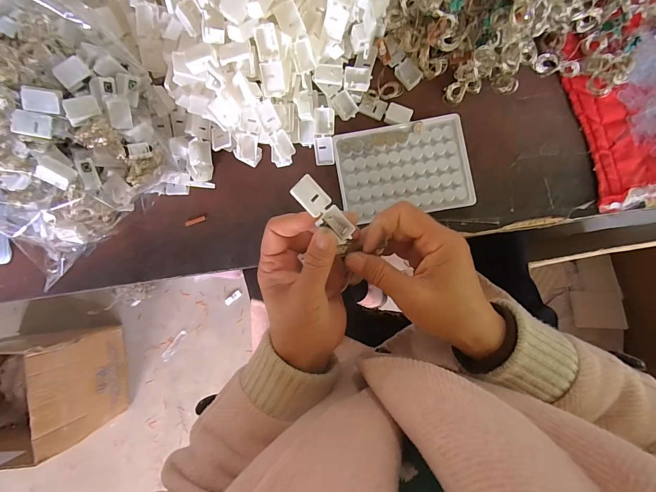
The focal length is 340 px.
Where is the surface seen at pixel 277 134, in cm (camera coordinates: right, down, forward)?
(-4.9, -10.8, 33.0)

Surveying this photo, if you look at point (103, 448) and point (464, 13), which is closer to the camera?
point (464, 13)

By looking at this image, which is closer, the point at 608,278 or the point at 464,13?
the point at 464,13

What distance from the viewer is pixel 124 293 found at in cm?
106.0

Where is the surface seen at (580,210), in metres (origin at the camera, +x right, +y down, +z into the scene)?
(0.251, -0.035, 0.336)

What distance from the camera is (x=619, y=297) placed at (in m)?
0.903

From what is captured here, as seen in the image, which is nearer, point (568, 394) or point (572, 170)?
point (568, 394)

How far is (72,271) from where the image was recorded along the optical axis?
361 millimetres

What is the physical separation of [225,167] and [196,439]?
26.3cm

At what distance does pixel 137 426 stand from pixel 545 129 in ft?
4.295

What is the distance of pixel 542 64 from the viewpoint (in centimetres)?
34.1

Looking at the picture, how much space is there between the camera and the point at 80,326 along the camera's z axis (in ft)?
3.771

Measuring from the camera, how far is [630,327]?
93.7 cm

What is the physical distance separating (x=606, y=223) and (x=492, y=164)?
3.285ft

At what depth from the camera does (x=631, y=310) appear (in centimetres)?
93.1

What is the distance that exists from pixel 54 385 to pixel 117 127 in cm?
85.1

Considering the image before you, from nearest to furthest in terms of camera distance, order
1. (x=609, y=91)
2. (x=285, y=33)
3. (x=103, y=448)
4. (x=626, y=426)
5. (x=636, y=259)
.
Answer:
(x=626, y=426) → (x=285, y=33) → (x=609, y=91) → (x=636, y=259) → (x=103, y=448)

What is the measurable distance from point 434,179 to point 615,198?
0.173m

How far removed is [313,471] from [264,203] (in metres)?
0.244

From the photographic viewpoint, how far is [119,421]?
3.515 feet

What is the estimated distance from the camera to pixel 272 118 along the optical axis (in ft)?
1.057

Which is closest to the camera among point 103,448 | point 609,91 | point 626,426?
point 626,426

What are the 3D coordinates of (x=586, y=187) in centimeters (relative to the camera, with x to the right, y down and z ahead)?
(25.8, -5.9, 33.7)
